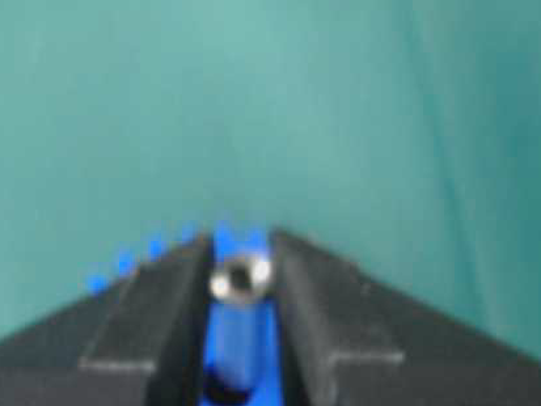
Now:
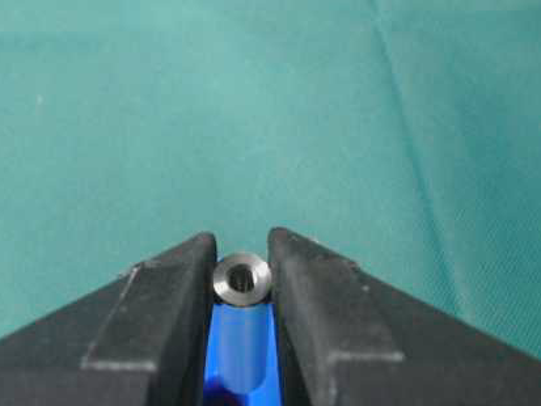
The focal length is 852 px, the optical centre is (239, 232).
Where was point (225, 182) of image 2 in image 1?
[232, 150]
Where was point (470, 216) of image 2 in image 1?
[492, 188]
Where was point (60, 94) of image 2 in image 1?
[54, 50]
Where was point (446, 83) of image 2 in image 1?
[469, 36]
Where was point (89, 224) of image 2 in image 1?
[88, 197]
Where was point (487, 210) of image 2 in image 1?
[510, 181]
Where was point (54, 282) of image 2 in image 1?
[52, 260]
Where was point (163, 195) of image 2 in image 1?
[165, 164]
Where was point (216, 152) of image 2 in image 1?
[222, 116]
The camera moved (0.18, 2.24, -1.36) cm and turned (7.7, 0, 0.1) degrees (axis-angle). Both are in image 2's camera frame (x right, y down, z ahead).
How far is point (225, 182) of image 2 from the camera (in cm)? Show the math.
Same point in image 1: (232, 150)
Lens distortion: small
With the camera's turn undone = (232, 150) rotated by (-7.7, 0, -0.1) degrees = (232, 265)
Shift in y = 265 - 182 = 83 px
Pixels from centre = 265 - 232 = 33 px
Depth = (focal length * move down - pixels from centre * move ahead) / shift = (852 * 2.24 - 33 * (-1.36)) / 83 = (1908.48 - (-44.88)) / 83 = 1953.36 / 83 = 23.5 cm
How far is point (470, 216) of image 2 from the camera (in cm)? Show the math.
Same point in image 1: (492, 188)
Lens distortion: small
With the camera's turn undone = (492, 188) rotated by (-7.7, 0, -0.1) degrees = (493, 302)
Shift in y = 302 - 216 = 86 px
Pixels from centre = 302 - 232 = 70 px
Depth = (focal length * move down - pixels from centre * move ahead) / shift = (852 * 2.24 - 70 * (-1.36)) / 86 = (1908.48 - (-95.2)) / 86 = 2003.68 / 86 = 23.3 cm
